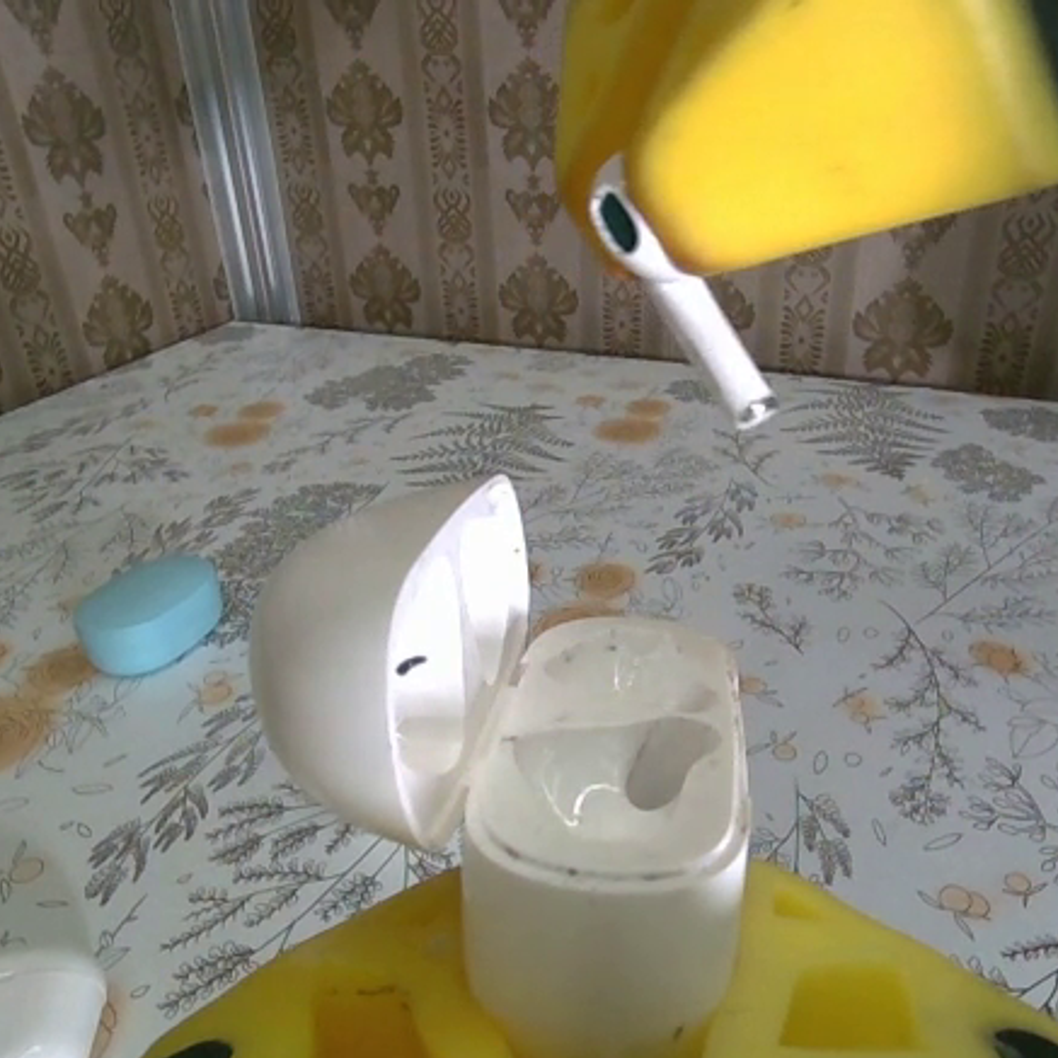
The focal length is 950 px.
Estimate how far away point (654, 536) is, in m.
0.455
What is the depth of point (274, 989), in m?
0.071
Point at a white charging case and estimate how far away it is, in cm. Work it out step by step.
Pixel: (582, 751)
Edge pixels: (359, 515), (722, 994)
Size in the image = √((722 − 359)² + (994 − 515)²) = 601 px
Real size ≈ 4.5 cm
Distance = focal length × real size ÷ size in the image = 950 × 4.5 ÷ 601 = 7.1 cm
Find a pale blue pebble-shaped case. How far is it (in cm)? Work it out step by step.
Pixel: (158, 606)
Edge pixels: (86, 648), (218, 581)
Size in the image = √((218 − 86)² + (648 − 581)²) = 148 px
Real size ≈ 5.4 cm
Distance = focal length × real size ÷ size in the image = 950 × 5.4 ÷ 148 = 34.7 cm
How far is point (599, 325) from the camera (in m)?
0.751
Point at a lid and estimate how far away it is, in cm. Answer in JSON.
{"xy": [388, 623], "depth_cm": 6.5}
